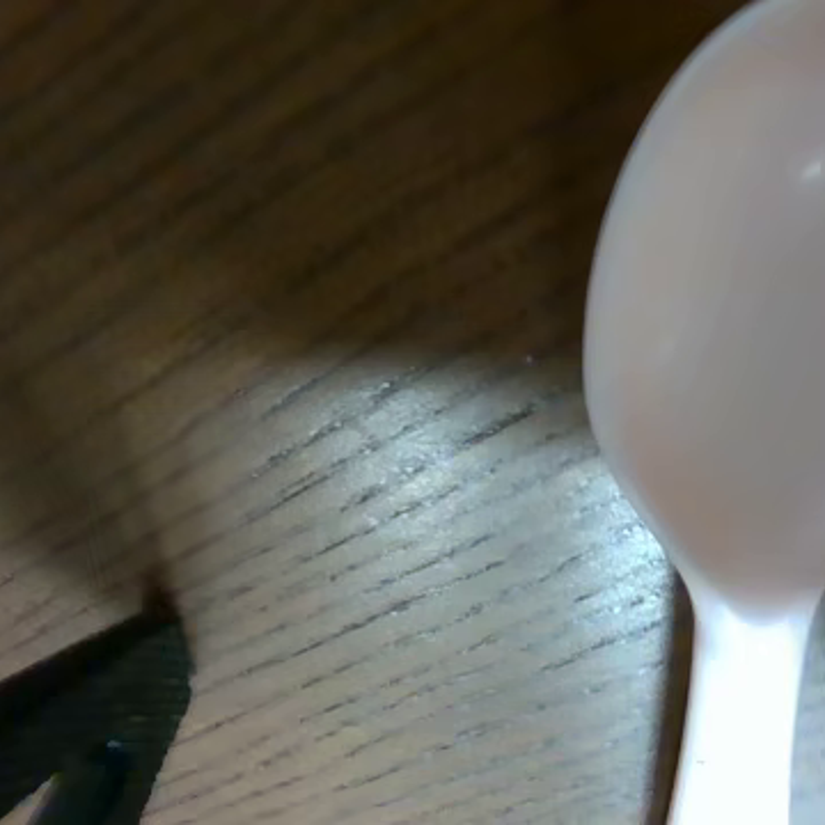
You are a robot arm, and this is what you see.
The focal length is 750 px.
Relative to the gripper, how far over to the left or right is the white spoon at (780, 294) (centimeters)?

2.5 cm right

For alignment with the white spoon, how much vertical motion in the tool frame does the gripper need (centimeters)?

5.2 cm up

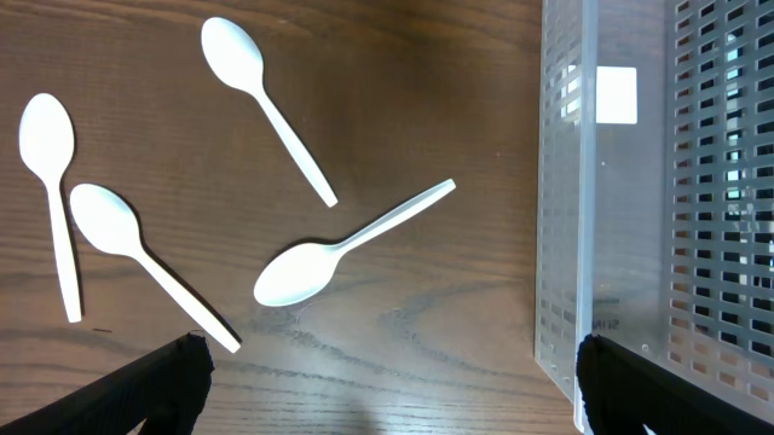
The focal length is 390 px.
Relative to the gripper, how far over to the left or right is the white container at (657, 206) (centimeters)?

21.4 cm right

